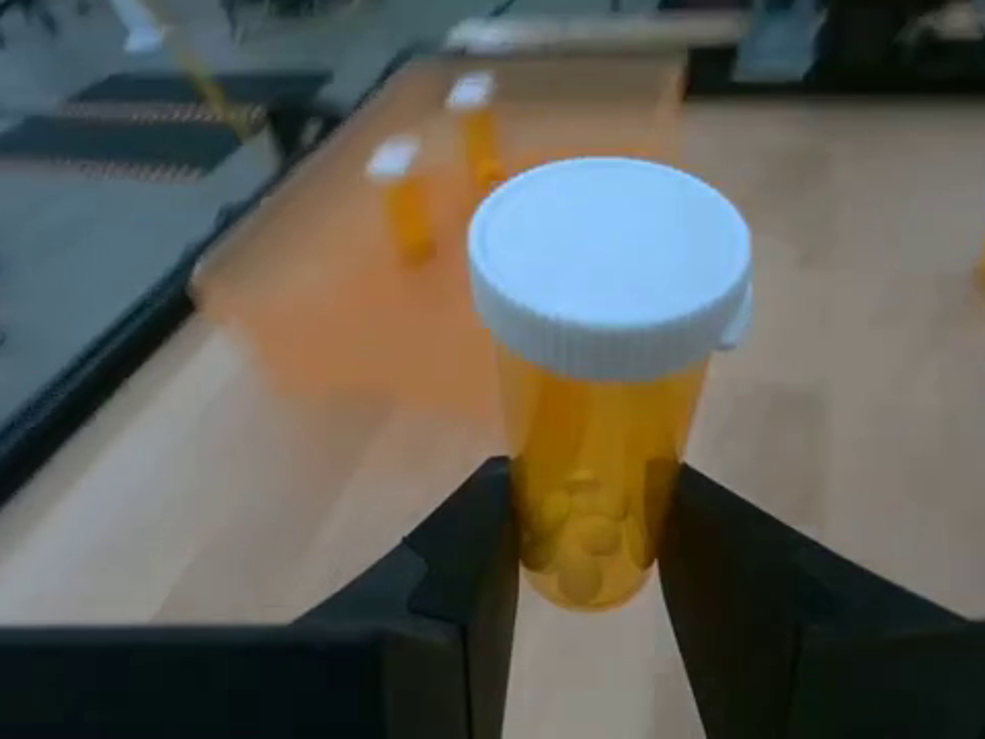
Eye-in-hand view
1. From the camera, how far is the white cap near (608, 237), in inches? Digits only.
2.3
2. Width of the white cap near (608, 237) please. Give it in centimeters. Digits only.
2.4
